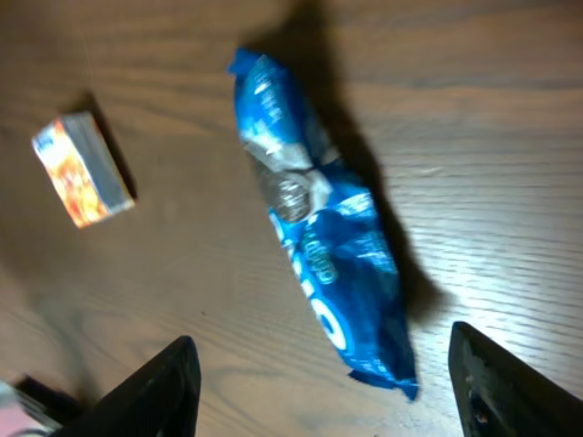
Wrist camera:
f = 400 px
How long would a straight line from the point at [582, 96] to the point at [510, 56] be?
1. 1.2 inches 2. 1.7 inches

1

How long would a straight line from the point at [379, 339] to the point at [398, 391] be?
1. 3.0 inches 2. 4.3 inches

1

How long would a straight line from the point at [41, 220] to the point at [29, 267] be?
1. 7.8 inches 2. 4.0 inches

2

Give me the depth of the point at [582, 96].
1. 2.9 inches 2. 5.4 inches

2

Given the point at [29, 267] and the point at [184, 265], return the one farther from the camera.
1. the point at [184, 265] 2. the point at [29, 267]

2

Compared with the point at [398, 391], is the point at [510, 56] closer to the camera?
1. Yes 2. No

1

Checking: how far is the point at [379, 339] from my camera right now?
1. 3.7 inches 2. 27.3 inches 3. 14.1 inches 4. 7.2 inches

4

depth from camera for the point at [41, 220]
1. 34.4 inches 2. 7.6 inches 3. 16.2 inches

3

